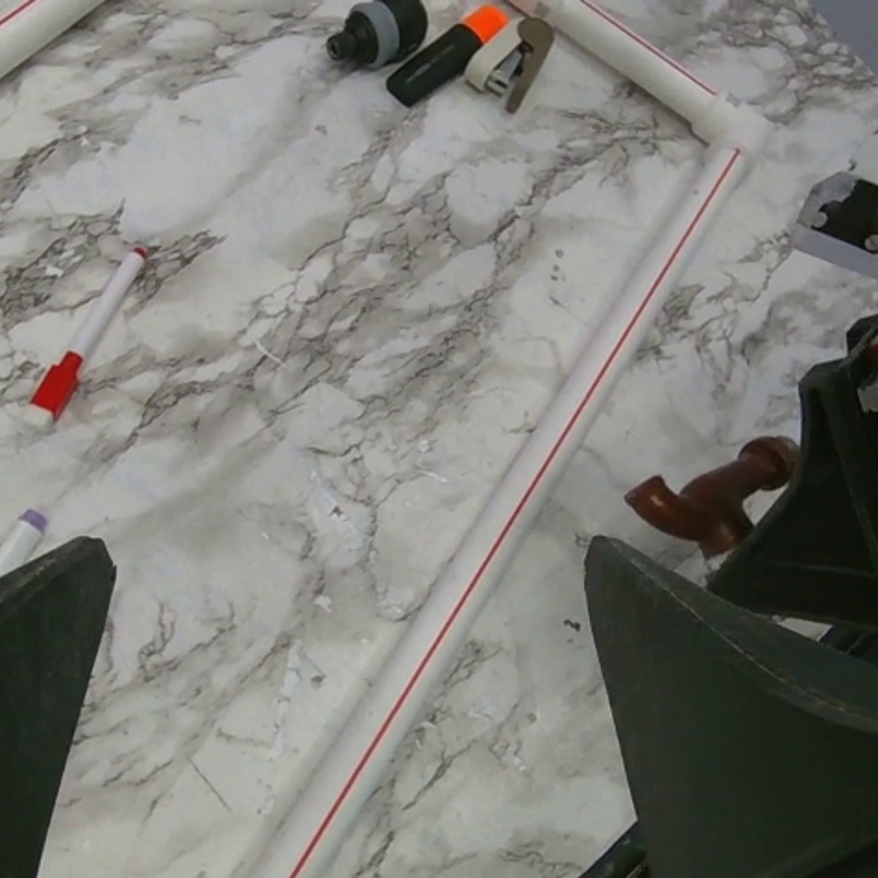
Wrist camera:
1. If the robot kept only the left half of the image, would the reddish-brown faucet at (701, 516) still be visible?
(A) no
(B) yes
A
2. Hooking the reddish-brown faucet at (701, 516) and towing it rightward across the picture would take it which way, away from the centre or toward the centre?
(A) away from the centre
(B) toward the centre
A
